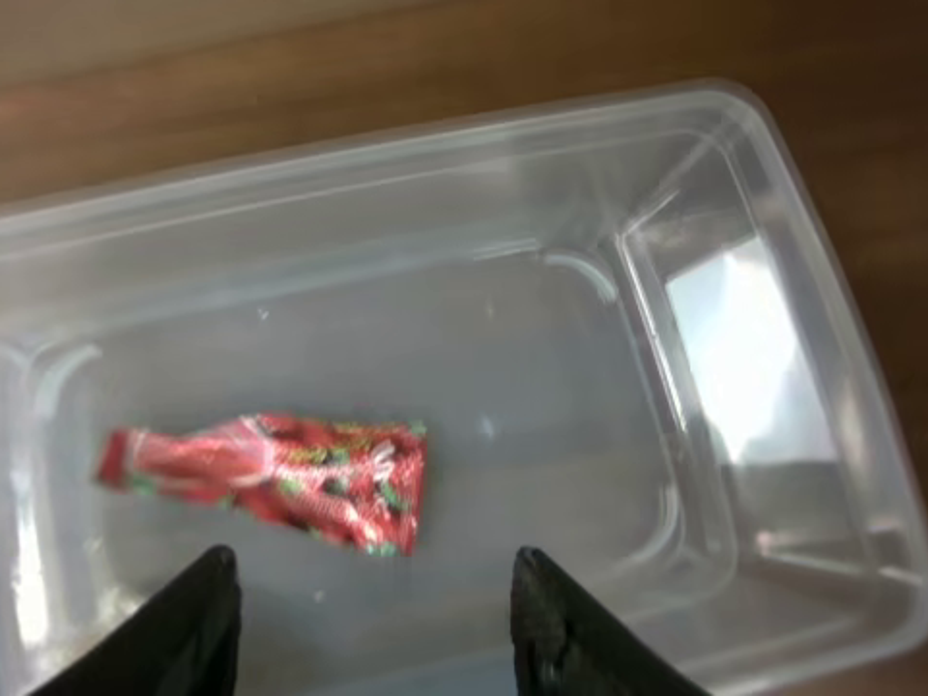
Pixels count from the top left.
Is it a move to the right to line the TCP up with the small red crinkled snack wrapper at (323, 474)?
No.
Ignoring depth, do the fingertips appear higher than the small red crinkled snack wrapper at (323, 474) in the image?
No.
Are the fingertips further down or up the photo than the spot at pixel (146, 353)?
Down.
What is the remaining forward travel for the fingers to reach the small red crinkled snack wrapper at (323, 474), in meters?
About 0.147 meters.
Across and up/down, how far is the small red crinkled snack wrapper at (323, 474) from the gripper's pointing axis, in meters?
Left 0.022 meters; down 0.088 meters.
